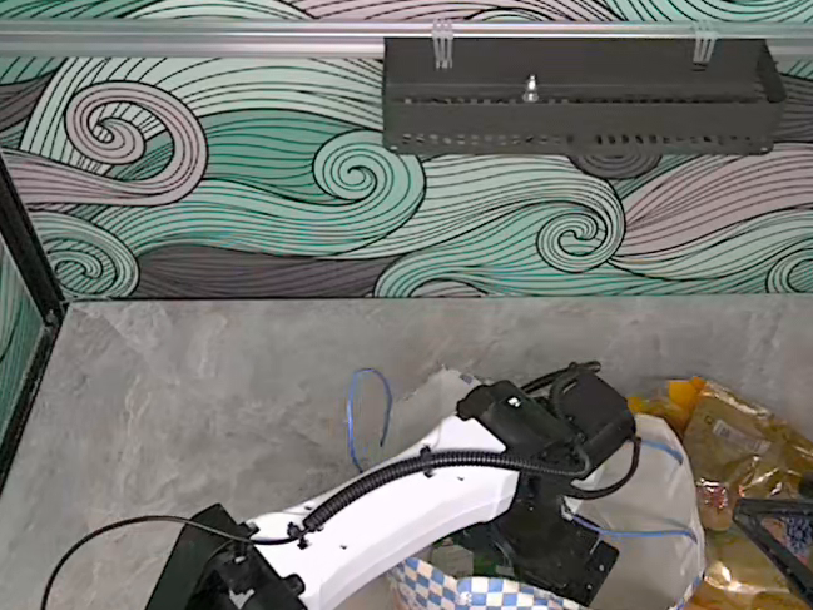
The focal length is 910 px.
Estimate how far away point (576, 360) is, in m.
1.193
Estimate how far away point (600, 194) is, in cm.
118.1
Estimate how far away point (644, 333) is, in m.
1.229
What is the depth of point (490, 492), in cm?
59.8
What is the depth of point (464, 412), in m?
0.627
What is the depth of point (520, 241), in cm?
122.4
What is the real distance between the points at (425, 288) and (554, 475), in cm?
68.1
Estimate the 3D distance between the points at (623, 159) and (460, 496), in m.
0.688
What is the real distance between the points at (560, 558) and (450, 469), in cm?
22.0
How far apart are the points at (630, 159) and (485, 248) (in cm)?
22.2
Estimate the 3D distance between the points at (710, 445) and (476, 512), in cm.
47.0
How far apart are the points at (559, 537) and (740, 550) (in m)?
0.269
